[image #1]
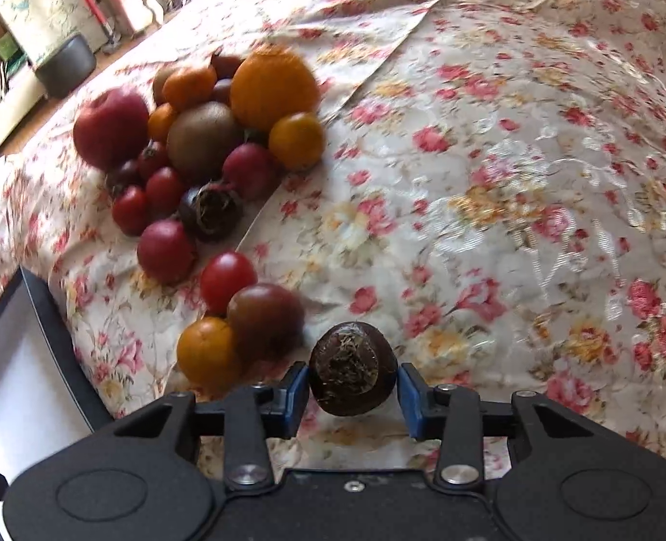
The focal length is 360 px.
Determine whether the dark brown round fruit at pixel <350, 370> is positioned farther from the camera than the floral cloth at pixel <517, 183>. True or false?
False
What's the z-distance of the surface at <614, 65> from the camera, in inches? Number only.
11
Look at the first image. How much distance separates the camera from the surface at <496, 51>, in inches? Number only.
10
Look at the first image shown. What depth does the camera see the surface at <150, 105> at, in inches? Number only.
13
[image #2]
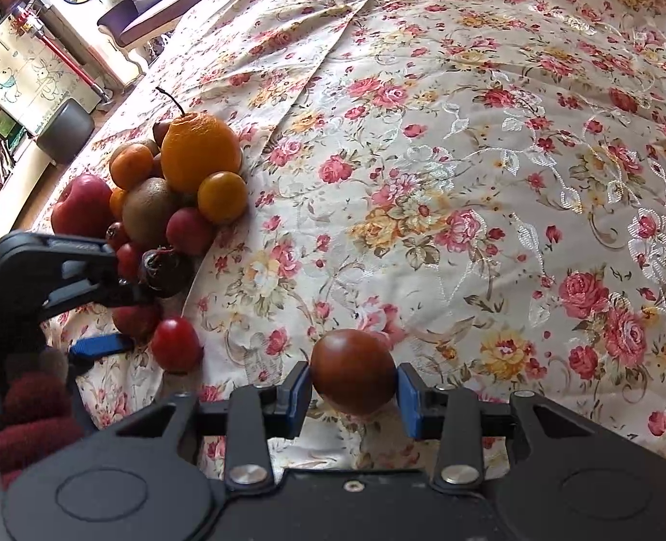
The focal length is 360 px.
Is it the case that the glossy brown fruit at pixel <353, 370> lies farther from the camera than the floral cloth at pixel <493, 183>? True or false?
False
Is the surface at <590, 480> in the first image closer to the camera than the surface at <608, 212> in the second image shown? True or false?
True
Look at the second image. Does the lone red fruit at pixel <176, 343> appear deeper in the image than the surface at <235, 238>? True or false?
False
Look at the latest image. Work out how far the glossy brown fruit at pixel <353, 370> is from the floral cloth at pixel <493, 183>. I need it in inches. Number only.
5
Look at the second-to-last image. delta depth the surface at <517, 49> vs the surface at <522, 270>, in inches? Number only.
4
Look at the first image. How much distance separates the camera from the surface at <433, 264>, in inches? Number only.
7
